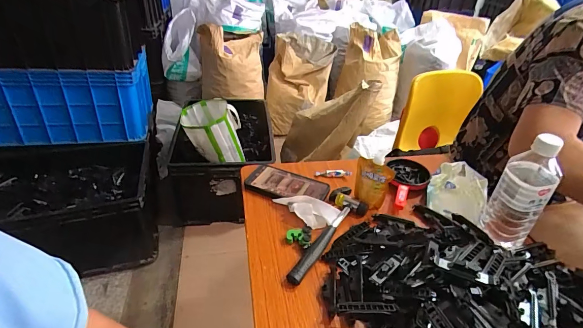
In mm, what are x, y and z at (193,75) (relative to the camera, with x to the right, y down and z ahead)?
(-658, -590, 2240)

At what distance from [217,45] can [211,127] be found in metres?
0.76

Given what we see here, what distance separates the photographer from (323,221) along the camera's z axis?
59.9 centimetres

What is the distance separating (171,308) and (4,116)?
3.358ft

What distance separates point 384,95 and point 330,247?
1706 mm

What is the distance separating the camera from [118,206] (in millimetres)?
1137

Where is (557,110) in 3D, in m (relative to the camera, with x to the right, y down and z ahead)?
(0.441, -0.089, 0.554)

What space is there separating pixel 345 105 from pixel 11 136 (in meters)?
1.38

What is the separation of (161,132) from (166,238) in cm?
73.0

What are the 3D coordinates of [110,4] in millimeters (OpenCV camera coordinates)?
(-649, -572, 1202)

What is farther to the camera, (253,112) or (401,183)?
(253,112)

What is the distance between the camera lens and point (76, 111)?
1.38 metres

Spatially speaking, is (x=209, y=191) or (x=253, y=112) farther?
(x=253, y=112)

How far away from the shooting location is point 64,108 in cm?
137.0

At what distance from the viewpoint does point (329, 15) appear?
7.648 ft

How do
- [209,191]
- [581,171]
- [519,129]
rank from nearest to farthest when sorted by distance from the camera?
[581,171]
[519,129]
[209,191]

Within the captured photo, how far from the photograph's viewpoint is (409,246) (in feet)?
1.71

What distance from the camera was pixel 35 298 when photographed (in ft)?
0.89

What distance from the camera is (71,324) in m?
0.29

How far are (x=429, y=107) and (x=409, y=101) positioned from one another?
4.88 inches

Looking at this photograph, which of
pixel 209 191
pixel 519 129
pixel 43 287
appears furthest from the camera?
pixel 209 191

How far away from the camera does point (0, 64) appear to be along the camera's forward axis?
4.289 ft

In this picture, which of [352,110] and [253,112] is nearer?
[352,110]
